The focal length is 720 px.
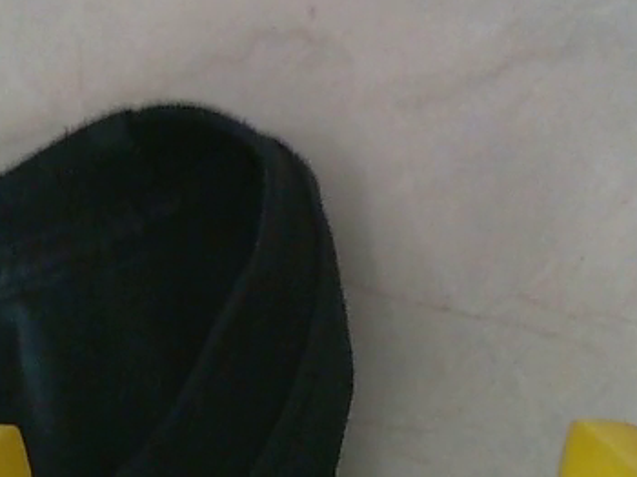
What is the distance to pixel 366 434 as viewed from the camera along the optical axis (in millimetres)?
176

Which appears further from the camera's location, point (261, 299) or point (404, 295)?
point (404, 295)

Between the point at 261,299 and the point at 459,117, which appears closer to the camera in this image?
the point at 261,299

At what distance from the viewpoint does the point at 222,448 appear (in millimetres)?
144

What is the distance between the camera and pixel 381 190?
0.560ft

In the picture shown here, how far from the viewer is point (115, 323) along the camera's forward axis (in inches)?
6.57

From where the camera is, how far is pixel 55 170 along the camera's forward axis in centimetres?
16.5

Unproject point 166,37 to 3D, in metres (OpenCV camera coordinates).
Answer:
(-0.039, -0.052, 0.181)

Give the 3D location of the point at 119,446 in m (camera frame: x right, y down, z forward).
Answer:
(-0.045, 0.047, 0.163)

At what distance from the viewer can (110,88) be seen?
0.19 meters

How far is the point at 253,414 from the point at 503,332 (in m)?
0.06

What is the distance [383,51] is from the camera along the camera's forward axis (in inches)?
6.62

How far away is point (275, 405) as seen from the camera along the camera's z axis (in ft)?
0.48

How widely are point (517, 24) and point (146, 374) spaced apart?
0.382 feet

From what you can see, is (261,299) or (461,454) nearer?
(261,299)

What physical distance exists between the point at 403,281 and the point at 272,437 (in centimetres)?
4.8

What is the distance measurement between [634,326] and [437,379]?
0.04m

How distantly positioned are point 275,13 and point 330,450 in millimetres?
104

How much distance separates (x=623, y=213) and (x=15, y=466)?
13.0cm

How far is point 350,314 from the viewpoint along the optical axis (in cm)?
17.5

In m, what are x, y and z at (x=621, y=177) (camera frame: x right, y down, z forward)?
(0.066, -0.013, 0.158)
